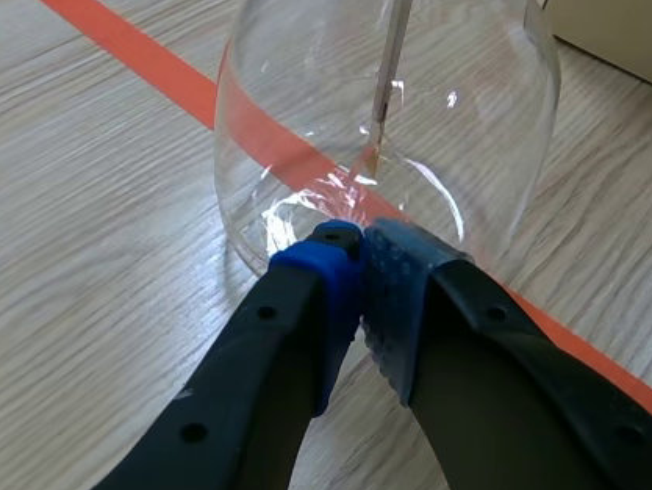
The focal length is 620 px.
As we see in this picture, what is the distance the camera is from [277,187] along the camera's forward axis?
0.145m

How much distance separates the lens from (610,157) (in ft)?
0.801

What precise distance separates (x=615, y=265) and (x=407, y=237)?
4.98 inches

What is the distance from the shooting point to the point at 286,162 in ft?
0.468

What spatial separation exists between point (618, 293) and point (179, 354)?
0.467 feet

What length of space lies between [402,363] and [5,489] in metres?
0.110

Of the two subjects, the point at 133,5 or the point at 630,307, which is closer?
the point at 630,307

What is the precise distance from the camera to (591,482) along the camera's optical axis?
67 millimetres

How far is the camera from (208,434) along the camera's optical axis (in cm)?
6.9

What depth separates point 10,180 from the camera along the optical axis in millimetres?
215

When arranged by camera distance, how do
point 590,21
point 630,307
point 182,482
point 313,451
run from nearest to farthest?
1. point 182,482
2. point 313,451
3. point 630,307
4. point 590,21

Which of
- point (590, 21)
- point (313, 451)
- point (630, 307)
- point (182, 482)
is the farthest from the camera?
point (590, 21)

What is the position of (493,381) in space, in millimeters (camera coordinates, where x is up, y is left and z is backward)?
(-19, -23, -87)

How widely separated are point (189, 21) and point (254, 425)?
0.250m

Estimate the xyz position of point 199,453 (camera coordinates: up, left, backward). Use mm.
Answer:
(-22, 14, -66)

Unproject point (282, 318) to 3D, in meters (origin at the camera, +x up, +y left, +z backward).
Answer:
(-0.011, 0.007, -0.092)

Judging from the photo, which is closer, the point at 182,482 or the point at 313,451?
the point at 182,482

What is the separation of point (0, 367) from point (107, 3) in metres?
0.188

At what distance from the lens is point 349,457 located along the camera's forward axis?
16.6 cm

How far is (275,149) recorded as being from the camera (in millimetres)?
143

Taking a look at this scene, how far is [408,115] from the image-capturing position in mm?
137

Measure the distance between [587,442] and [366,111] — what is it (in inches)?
3.43

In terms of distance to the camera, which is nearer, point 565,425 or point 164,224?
point 565,425
